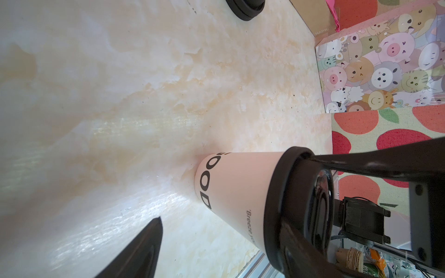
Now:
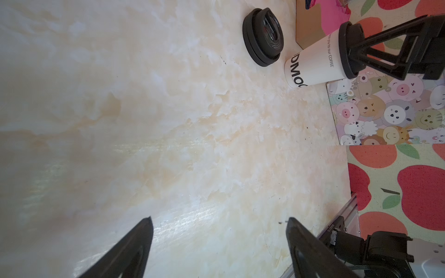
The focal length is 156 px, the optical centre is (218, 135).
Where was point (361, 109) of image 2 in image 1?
[349, 74]
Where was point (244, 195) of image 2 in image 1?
hidden
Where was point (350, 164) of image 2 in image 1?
[333, 132]
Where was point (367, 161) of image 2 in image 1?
[350, 127]
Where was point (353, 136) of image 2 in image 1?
[339, 103]
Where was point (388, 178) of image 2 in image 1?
[368, 144]
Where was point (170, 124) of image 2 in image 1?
[122, 91]
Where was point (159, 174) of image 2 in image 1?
[112, 154]
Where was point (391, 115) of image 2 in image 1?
[379, 78]
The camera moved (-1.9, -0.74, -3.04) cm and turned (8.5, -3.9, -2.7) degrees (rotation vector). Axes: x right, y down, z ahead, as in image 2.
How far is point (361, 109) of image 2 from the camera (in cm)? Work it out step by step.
Same point in image 1: (349, 74)
Lens distortion: small
Without the rotation = (349, 74) rotated by (-8.5, 3.9, 2.7) degrees = (364, 103)
Shift in y = 103 - 109 = -6 px, too small to triangulate
Depth ≈ 46.5 cm
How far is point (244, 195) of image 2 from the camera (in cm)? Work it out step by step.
Same point in image 1: hidden, so can't triangulate
Depth ≈ 23.9 cm
